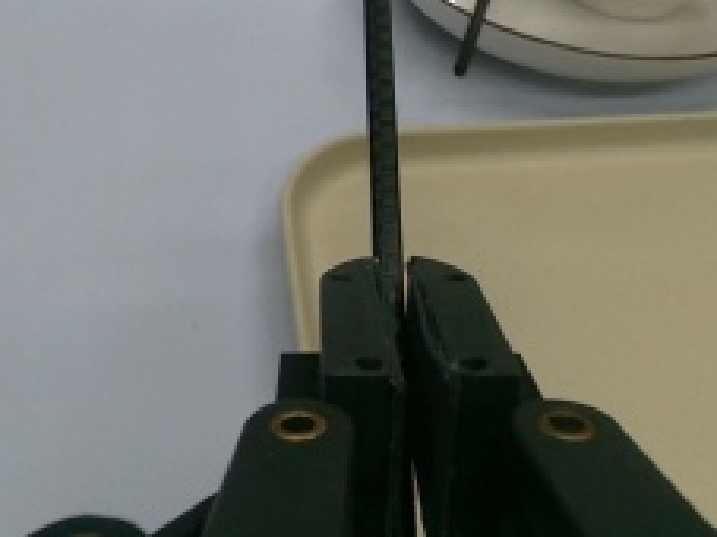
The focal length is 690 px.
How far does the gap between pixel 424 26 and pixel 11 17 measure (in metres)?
0.18

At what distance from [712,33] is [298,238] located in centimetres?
20.6

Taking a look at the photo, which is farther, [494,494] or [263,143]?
[263,143]

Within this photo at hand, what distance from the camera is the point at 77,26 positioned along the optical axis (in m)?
0.28

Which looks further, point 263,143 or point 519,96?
point 519,96

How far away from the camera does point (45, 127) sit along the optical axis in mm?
241

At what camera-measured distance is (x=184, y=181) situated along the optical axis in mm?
230

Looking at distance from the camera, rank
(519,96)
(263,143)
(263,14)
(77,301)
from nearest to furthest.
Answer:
(77,301)
(263,143)
(519,96)
(263,14)

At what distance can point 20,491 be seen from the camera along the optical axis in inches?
6.27

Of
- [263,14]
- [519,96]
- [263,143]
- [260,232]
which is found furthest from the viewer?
[263,14]

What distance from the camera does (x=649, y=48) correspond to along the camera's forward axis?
0.29 meters

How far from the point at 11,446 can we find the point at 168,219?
84 mm

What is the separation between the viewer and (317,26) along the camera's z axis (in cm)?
29.5

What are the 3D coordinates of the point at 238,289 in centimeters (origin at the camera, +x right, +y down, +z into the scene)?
(-3.6, 0.6, 20.3)

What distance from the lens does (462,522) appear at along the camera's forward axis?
7.5 cm

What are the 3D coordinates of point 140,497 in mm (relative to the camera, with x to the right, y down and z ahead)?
(-52, 55, 161)

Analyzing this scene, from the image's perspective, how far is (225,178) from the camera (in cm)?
23.2

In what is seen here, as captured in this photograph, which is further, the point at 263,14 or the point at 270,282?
the point at 263,14

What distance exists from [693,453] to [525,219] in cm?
8.5

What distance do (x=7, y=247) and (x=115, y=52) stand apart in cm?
10.6

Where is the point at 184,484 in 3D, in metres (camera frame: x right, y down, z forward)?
(-0.042, 0.053, 0.164)

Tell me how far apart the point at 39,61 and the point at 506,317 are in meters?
0.20

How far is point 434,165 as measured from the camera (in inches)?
9.34
